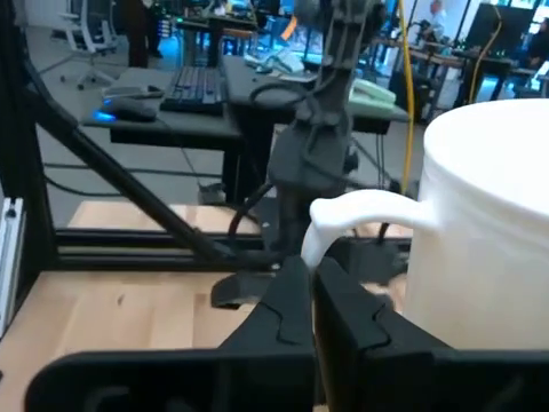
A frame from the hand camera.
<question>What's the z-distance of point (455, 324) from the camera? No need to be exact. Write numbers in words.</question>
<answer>Ten centimetres</answer>
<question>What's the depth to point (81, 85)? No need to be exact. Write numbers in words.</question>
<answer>Three hundred eighty-two centimetres</answer>
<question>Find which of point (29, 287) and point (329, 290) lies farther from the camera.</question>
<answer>Point (29, 287)</answer>
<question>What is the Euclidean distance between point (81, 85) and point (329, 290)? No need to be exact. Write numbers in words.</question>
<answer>Four hundred forty-one centimetres</answer>
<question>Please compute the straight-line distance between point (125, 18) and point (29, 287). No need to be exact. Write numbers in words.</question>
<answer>Four hundred seven centimetres</answer>
